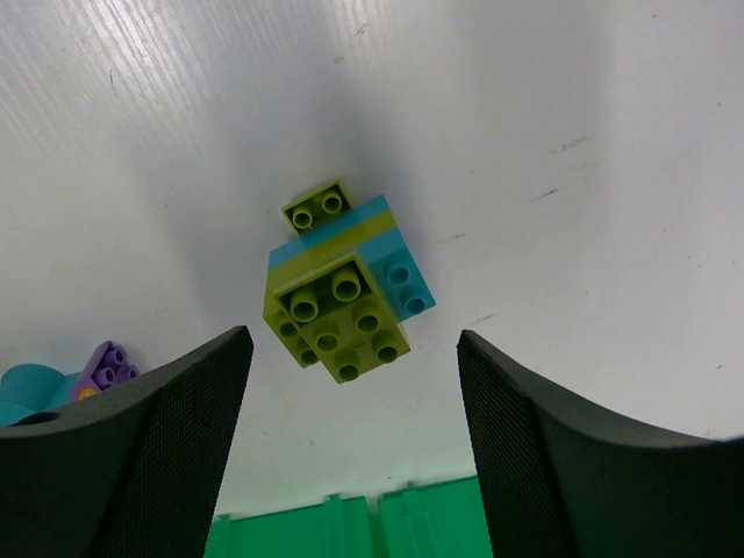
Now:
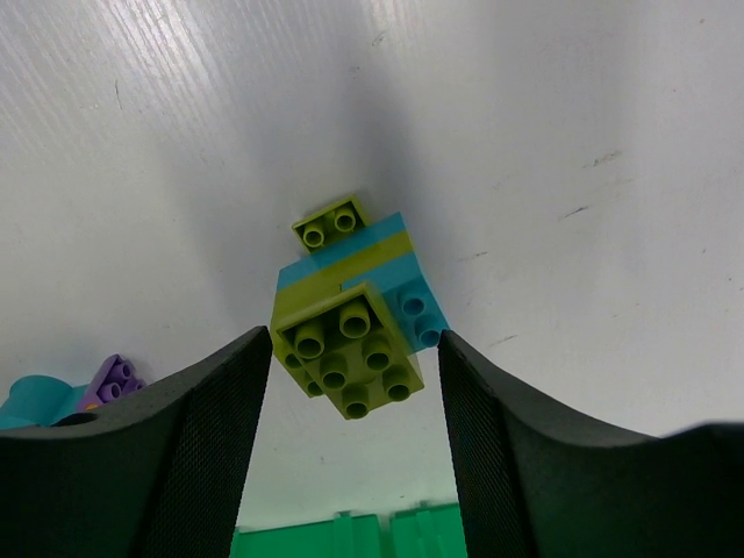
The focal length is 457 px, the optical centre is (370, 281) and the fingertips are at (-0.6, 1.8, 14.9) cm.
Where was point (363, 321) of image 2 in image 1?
[354, 284]
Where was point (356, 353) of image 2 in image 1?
[347, 319]
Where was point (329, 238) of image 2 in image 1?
[317, 221]
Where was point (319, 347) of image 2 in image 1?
[313, 310]
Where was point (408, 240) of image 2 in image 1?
[392, 217]
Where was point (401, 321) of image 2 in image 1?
[388, 291]
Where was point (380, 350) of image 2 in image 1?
[370, 313]
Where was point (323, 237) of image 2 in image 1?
[312, 219]
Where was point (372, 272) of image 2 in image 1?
[360, 246]
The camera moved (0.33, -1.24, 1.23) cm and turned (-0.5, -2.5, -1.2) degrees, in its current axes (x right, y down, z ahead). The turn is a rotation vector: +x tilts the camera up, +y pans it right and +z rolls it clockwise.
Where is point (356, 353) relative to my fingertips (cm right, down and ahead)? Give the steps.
Same point in image 1: (347, 319)
Lens distortion: small
With the camera's turn undone = (347, 319) rotated by (0.5, 2.5, 1.2) degrees = (366, 315)
Parallax in y = 315 − 353 = -38 px
Pixels from centre = 315 − 281 = 34 px
Depth = (focal length × move down − pixels from centre × move ahead) / parallax = (457 × (-1.24) − 34 × 1.23) / (-38) = (-566.68 − 41.82) / (-38) = -608.5 / (-38) = 16.0 cm
Right of the camera = (x − centre x) × depth / focal length = (356 − 370) × 16.0 / 457 = -0.5 cm
Down from the camera = (y − centre y) × depth / focal length = (353 − 281) × 16.0 / 457 = 2.5 cm
Offset = (right, down, depth) − fingertips = (-0.5, 2.5, 16.0) − (-0.6, 1.8, 14.9) = (0.1, 0.7, 1.1) cm
Between the fingers? maybe
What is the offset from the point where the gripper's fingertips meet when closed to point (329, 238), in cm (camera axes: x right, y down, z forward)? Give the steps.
Same point in image 1: (317, 221)
Lens distortion: small
With the camera's turn undone = (317, 221) rotated by (0.5, 2.5, 1.2) degrees = (338, 216)
Parallax in y = 216 − 238 = -22 px
Pixels from centre = 216 − 281 = -65 px
Depth = (focal length × move down − pixels from centre × move ahead) / parallax = (457 × (-1.24) − (-65) × 1.23) / (-22) = (-566.68 − (-79.95)) / (-22) = -486.73 / (-22) = 22.1 cm
Right of the camera = (x − centre x) × depth / focal length = (329 − 370) × 22.1 / 457 = -2.0 cm
Down from the camera = (y − centre y) × depth / focal length = (238 − 281) × 22.1 / 457 = -2.1 cm
Offset = (right, down, depth) − fingertips = (-2.0, -2.1, 22.1) − (-0.6, 1.8, 14.9) = (-1.4, -3.9, 7.2) cm
Between the fingers? no
